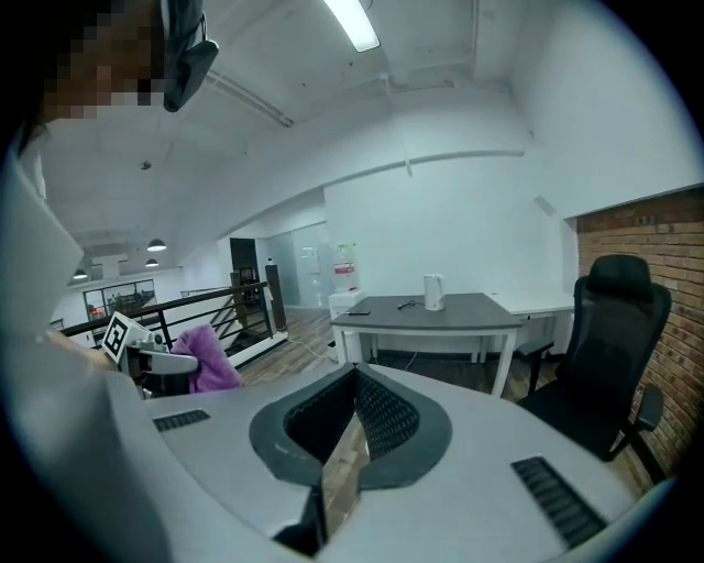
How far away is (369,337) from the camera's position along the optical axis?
6.104 feet

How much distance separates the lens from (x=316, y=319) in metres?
3.775

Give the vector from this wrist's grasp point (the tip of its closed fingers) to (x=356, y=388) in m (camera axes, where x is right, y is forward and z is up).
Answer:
(0.008, -0.009, -0.015)

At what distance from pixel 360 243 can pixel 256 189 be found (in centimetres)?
218.9

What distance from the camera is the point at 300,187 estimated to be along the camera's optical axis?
79.14 inches

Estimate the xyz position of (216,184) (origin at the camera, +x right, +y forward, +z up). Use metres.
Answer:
(-3.396, 2.976, 2.459)

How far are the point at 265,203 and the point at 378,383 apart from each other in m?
2.979

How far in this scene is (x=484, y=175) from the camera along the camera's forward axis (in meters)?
1.185

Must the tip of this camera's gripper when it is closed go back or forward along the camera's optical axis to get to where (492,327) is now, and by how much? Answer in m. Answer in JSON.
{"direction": "forward", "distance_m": 0.631}

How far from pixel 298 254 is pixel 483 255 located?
14.417 ft

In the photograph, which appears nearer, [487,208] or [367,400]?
[367,400]

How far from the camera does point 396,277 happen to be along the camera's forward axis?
169.8 cm

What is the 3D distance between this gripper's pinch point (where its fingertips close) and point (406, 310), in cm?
118.3

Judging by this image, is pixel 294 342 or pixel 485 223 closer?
pixel 485 223

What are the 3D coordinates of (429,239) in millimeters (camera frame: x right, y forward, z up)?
(726, 1508, 443)

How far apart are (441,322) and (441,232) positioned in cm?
96.6

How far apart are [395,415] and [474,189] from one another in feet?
6.233

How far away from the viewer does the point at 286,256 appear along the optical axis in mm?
4813

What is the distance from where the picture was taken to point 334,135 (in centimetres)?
170.6

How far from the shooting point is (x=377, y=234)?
1.711 meters

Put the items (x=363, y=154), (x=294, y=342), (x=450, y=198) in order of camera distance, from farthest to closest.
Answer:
(x=294, y=342) → (x=363, y=154) → (x=450, y=198)

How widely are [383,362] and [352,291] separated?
90.0 centimetres

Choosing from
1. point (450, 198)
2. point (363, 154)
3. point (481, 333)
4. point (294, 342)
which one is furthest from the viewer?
point (294, 342)

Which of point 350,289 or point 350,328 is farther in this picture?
point 350,289

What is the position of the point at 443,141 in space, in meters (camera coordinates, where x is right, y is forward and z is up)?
(0.905, 1.255, 1.462)

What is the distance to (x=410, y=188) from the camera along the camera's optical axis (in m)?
1.504

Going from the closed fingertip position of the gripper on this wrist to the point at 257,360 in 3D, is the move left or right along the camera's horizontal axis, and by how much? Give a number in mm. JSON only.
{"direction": "left", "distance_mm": 1365}
